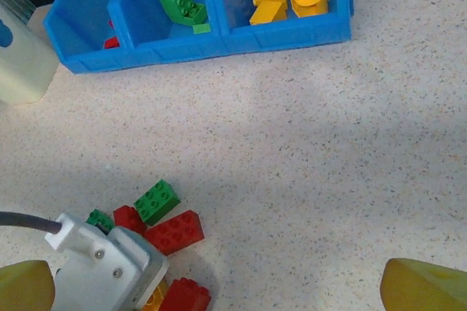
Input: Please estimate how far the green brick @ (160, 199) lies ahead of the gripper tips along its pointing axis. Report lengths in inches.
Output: 10.3 inches
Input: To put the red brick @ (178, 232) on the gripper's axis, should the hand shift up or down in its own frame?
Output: down
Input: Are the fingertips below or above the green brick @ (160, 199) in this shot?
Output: below
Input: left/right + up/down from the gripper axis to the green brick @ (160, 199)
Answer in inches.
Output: left: 2.5 inches, then down: 5.9 inches
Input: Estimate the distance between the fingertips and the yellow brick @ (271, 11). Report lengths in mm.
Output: 415 millimetres
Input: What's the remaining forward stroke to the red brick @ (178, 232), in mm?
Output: 221 millimetres
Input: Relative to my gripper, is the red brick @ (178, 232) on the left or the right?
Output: left
